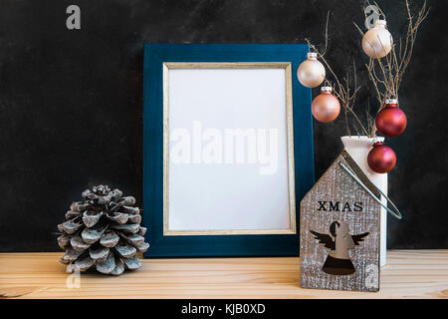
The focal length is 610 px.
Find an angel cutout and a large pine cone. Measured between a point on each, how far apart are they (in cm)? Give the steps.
Angel cutout: pixel (338, 248), depth ≈ 68.0 cm
Large pine cone: pixel (103, 232), depth ≈ 73.6 cm
Offset across the image ≈ 27.3 cm
Depth offset = 73.6 − 68.0 = 5.6 cm
Distance = √(offset across the image² + depth offset²) = √(27.3² + 5.6²) = 27.9 cm
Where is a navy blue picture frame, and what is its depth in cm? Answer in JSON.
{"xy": [156, 150], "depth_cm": 82.3}
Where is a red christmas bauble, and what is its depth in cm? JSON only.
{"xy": [391, 121], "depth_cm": 72.9}
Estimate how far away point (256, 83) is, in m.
0.84
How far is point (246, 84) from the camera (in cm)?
83.8
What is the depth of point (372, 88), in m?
0.87
